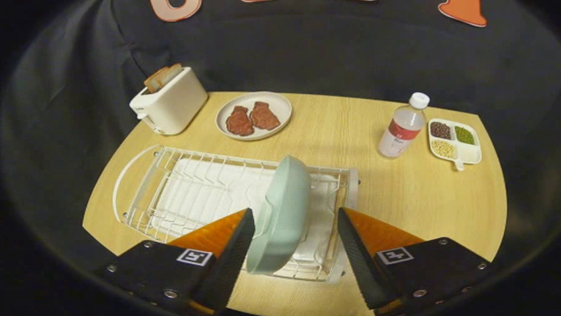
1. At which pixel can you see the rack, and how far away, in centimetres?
159,191, 41.3cm
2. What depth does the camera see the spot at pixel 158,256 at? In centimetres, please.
Somewhere near 7.3cm.
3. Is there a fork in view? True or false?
false
